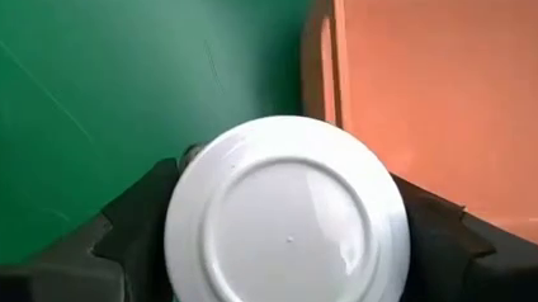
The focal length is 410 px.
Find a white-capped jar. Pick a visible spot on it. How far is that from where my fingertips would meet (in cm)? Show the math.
Where the fingertips would meet: pixel (271, 177), depth ≈ 10.9 cm
White-capped jar: pixel (288, 213), depth ≈ 7.3 cm
Forward = object depth − fingertip depth = 7.3 − 10.9 = -3.6 cm
Right of the fingertips ≈ 0.0 cm
Down from the fingertips ≈ 0.0 cm
Total distance = √(forward² + right² + down²) = √((-3.6)² + 0.0² + 0.0²) = 3.6 cm
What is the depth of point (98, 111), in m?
0.19
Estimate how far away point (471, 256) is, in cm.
6.1
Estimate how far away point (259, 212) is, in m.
0.07
